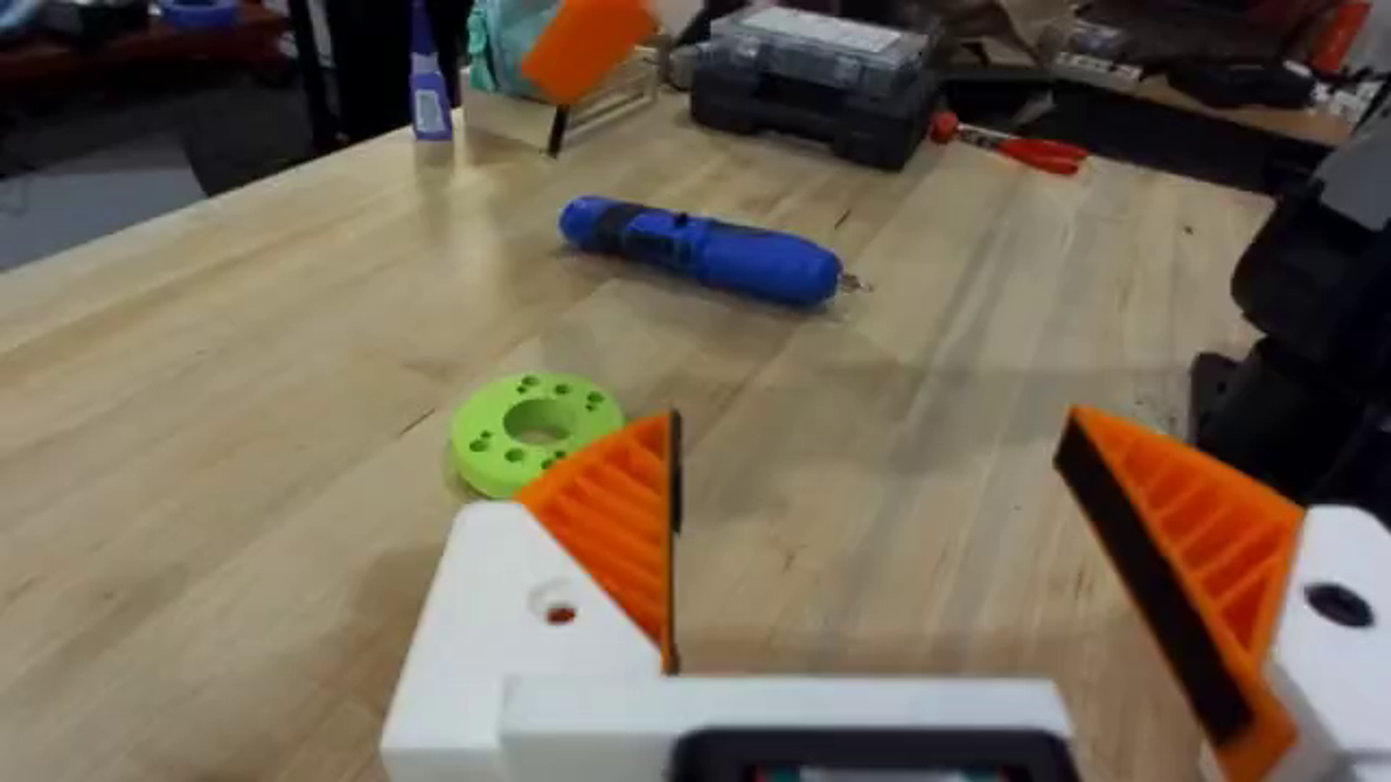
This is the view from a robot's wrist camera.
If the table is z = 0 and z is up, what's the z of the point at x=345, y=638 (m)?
0.000

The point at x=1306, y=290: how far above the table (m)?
0.131

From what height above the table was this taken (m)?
0.288

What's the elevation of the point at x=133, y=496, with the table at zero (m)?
0.000

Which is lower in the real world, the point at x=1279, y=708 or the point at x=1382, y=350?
point at x=1382, y=350

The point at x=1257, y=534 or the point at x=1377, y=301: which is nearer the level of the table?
point at x=1377, y=301

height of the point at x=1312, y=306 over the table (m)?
0.126

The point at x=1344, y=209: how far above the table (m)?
0.167

